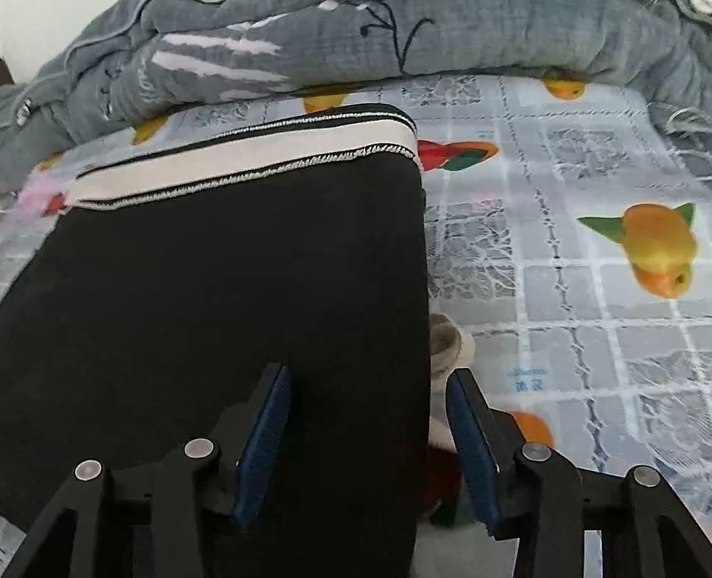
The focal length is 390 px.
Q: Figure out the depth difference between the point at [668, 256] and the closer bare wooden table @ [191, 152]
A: not in frame
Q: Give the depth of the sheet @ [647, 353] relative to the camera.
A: 134 mm
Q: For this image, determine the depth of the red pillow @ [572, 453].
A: no red pillow visible
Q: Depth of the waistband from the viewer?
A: 203 mm
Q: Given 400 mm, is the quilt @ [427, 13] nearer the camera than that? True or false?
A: true
